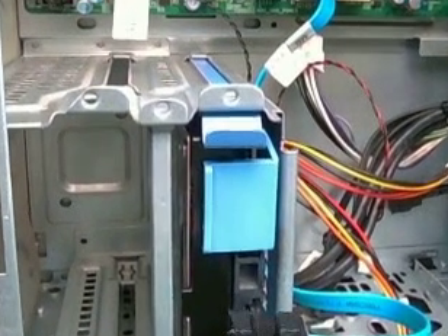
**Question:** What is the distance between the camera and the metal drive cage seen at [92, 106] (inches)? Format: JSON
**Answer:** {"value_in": 5.7}

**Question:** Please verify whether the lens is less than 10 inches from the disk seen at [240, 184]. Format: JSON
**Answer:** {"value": true}

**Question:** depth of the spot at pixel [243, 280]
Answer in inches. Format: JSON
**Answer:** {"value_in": 6.8}

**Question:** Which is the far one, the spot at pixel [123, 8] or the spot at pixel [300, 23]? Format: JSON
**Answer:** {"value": "spot at pixel [300, 23]"}

